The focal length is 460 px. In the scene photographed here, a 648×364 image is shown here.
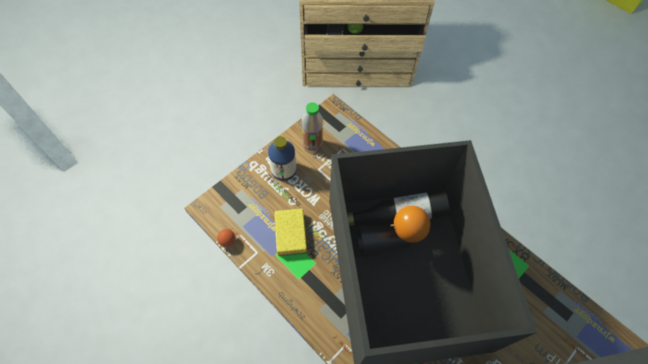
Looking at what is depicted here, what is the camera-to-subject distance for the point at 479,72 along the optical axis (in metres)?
2.487

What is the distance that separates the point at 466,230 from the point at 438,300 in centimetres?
16.8

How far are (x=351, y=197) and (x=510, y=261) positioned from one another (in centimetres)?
40.5

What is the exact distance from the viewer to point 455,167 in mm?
1051

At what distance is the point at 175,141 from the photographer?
2.242m

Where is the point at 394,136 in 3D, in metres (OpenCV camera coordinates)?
(0.350, -0.225, 2.275)

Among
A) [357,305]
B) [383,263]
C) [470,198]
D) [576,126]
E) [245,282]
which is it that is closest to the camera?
[357,305]

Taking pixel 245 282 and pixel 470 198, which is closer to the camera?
pixel 470 198

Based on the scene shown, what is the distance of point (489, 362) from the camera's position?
38.05 inches

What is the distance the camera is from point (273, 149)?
1085 mm

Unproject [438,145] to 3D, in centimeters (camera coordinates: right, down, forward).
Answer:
(24.2, -7.7, 96.7)

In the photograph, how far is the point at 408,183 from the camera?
1091mm

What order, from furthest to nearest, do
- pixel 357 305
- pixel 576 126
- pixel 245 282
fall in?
pixel 576 126
pixel 245 282
pixel 357 305

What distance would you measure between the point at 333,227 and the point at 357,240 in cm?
6.8

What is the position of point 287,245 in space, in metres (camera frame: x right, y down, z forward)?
(-0.084, 0.148, 1.056)

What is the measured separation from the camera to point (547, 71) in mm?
2496

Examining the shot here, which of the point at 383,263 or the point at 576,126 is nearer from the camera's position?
the point at 383,263

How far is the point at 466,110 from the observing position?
7.748ft

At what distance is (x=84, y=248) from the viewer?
6.469 ft

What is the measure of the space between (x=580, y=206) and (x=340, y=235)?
161.8 centimetres

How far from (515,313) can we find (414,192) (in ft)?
1.285

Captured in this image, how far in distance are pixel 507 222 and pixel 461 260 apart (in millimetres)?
1105
